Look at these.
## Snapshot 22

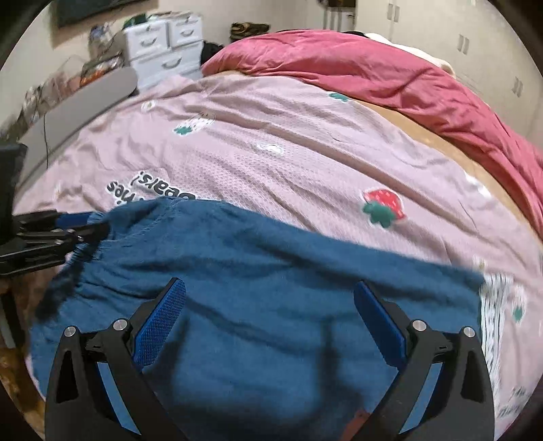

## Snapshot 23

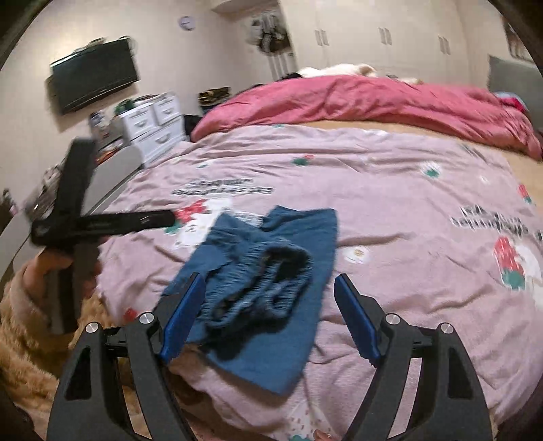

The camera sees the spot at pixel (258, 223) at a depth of 29.9 centimeters.
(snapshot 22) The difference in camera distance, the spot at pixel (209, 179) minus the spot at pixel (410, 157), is -4.7 centimeters.
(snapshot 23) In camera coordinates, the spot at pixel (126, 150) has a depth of 107.7 centimeters.
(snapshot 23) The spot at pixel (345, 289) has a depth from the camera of 9.9 centimeters.
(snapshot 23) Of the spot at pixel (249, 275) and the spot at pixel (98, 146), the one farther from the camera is the spot at pixel (98, 146).
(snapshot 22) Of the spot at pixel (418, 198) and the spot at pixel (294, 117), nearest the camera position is the spot at pixel (418, 198).
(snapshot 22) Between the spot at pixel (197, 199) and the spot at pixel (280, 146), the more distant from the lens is the spot at pixel (280, 146).
